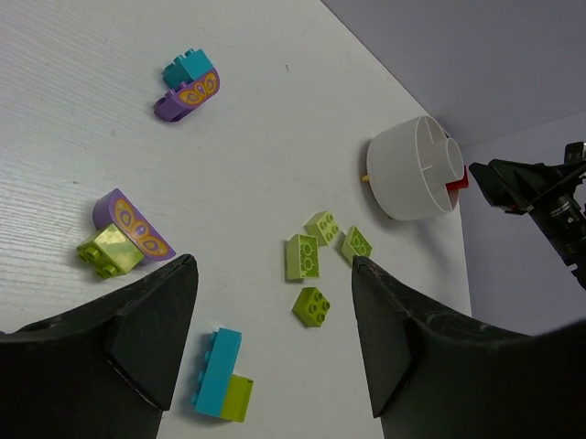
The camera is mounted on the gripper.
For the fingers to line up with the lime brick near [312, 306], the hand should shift 3.3cm right.
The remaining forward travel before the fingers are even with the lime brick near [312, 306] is 9.2cm.
